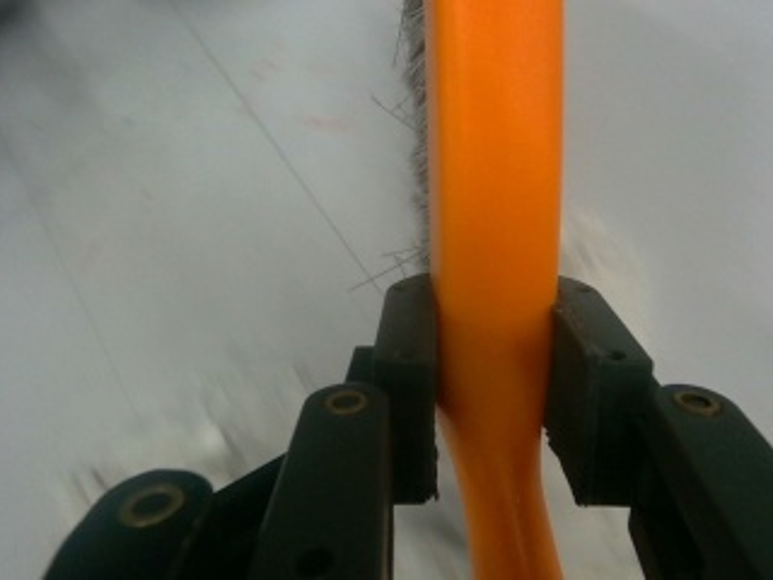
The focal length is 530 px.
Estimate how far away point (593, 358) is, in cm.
7.6
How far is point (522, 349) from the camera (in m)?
0.092
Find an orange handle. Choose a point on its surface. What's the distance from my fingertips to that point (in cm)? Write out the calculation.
Where the fingertips would meet: pixel (482, 320), depth ≈ 11.2 cm
Orange handle: pixel (493, 39), depth ≈ 8.4 cm
Ahead = object depth - fingertip depth = 8.4 - 11.2 = -2.8 cm
Right of the fingertips ≈ 0.0 cm
Down from the fingertips ≈ -4.6 cm
Distance = √(ahead² + right² + down²) = √((-2.8)² + 0.0² + (-4.6)²) = 5.4 cm
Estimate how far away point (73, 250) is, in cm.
19.8
